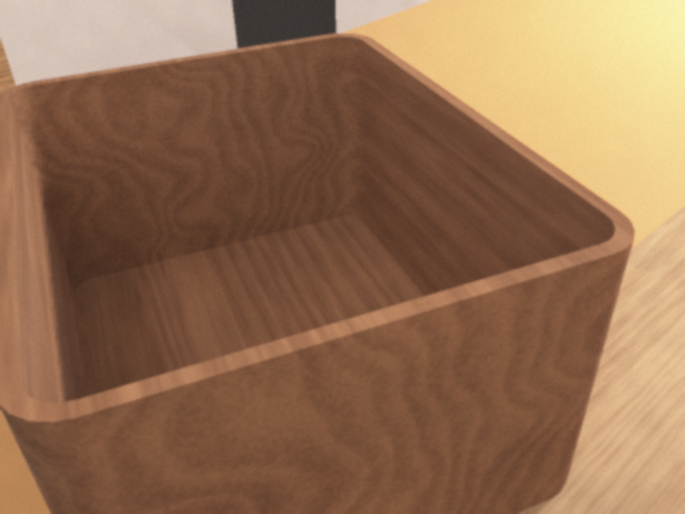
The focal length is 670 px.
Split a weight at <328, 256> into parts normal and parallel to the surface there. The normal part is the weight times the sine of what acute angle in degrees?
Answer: 90 degrees
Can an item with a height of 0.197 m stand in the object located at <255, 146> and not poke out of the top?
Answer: no
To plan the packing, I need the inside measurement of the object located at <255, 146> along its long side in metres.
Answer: 0.235 m
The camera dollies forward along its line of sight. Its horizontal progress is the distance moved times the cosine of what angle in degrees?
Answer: 36 degrees
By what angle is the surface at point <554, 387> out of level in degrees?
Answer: 90 degrees
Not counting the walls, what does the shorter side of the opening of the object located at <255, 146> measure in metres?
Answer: 0.193 m
